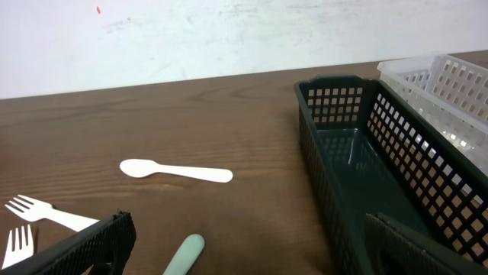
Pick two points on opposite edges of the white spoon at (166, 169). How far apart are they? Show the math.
Physical size ~ 16.6 cm
Edge pixels: (119, 167), (231, 173)
Apparent size = sqrt((231 - 119)**2 + (173 - 167)**2) = 112 px
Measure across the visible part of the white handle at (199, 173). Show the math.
Physical size ~ 10.7 cm
Edge pixels: (158, 170), (232, 176)
Apparent size = sqrt((232 - 158)**2 + (176 - 170)**2) = 74 px
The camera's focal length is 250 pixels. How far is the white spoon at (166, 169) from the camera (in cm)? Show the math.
Depth = focal length * physical size / apparent size = 250 * 16.6 / 112 = 37.1 cm
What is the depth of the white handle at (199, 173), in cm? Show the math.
Depth = focal length * physical size / apparent size = 250 * 10.7 / 74 = 36.1 cm
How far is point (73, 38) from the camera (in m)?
0.509
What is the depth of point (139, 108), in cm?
50.2
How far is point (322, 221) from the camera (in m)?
0.274
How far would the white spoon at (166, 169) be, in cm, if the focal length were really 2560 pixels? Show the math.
Depth = focal length * physical size / apparent size = 2560 * 16.6 / 112 = 379.4 cm
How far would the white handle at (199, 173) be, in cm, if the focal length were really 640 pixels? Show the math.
Depth = focal length * physical size / apparent size = 640 * 10.7 / 74 = 92.5 cm
